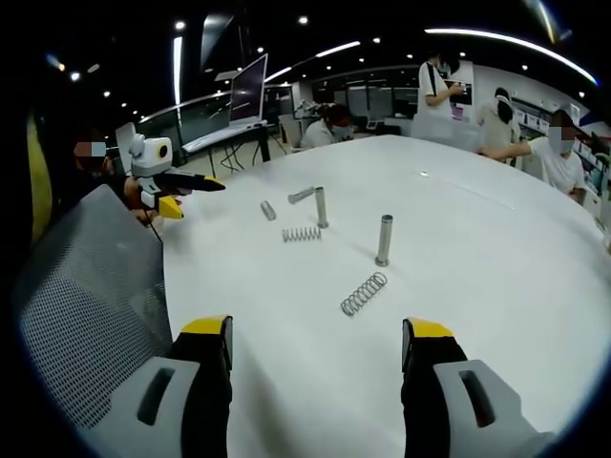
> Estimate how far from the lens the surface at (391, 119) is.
380.0 cm.
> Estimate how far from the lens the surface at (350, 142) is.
88.3 cm.
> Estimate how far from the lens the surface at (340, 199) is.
36.4 cm.
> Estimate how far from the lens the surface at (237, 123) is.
68.4 cm.
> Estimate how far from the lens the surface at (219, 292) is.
20.6 cm.
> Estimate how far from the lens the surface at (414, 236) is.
25.2 cm.
